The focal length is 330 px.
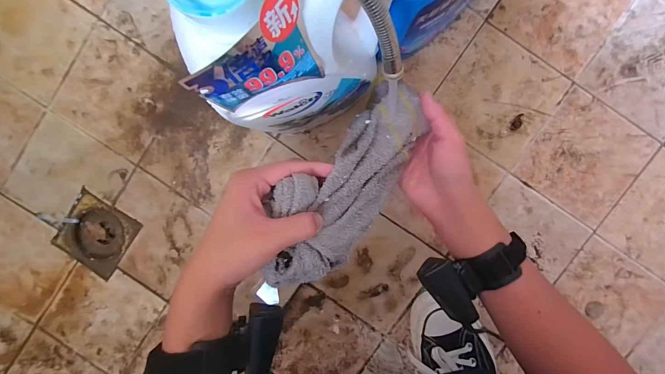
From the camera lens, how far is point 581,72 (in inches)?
17.47

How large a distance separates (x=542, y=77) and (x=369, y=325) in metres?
0.43

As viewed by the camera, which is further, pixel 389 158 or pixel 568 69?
pixel 568 69

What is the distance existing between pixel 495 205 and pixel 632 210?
0.617ft

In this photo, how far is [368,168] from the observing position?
1.004 feet

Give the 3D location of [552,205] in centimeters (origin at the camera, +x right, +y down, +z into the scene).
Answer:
(31.2, 2.6, 45.6)

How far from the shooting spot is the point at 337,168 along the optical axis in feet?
0.93

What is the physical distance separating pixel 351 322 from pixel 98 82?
507 millimetres

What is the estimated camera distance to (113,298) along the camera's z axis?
0.50 meters

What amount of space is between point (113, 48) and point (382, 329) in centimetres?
56.3

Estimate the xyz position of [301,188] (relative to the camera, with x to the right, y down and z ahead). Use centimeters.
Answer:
(-2.5, 0.1, 26.3)

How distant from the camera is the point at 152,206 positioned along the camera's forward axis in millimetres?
490

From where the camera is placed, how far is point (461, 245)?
0.33 meters

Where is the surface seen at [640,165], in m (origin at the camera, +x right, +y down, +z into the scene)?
(0.429, -0.030, 0.446)

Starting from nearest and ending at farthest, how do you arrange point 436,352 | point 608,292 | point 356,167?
point 356,167 → point 436,352 → point 608,292

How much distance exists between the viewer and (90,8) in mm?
468

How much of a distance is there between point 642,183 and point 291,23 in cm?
53.1

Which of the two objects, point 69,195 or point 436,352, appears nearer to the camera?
point 436,352

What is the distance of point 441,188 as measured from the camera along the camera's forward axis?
1.082ft

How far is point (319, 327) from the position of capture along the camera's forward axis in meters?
0.49

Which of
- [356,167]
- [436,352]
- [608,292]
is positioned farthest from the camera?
[608,292]

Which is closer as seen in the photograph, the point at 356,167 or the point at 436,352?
the point at 356,167

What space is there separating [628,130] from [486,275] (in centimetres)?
33.5
